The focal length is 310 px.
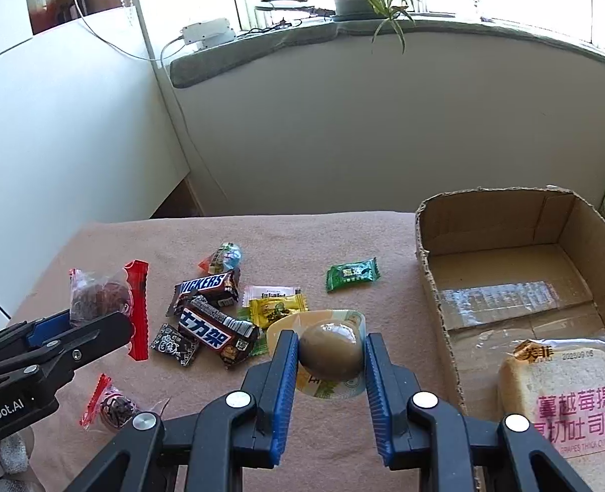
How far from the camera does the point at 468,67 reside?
482 millimetres

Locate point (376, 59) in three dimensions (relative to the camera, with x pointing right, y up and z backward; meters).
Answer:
(0.140, 0.376, -0.528)

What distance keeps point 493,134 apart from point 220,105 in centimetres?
62.8

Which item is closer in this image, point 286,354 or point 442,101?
point 286,354

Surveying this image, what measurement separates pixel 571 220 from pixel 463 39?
1.501ft

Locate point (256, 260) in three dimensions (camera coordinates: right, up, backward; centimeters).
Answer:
(-4.5, -1.4, -30.5)

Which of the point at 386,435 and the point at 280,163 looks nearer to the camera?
the point at 386,435

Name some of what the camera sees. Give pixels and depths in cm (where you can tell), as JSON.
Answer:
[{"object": "bagged toast loaf", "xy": [572, 408], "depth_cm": 10.0}, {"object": "packaged brown braised egg", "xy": [330, 350], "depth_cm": 10.6}, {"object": "green candy", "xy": [352, 274], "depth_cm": 25.7}, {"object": "small round candy", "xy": [222, 257], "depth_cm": 29.4}, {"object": "cardboard box", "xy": [441, 307]}, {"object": "yellow candy", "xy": [278, 310]}]

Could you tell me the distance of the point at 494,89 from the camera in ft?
1.622

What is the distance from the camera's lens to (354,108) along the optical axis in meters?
0.612

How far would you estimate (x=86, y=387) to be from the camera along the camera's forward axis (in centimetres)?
22.3

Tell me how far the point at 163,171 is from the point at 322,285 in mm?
648

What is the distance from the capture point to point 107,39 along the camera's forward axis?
46.9 cm

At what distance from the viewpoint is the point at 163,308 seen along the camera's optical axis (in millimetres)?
282

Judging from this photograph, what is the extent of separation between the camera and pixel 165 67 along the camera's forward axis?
0.630m

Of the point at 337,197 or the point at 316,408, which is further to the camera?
the point at 337,197

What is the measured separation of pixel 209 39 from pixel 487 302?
31.79 inches

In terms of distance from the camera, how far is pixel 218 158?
0.773 m
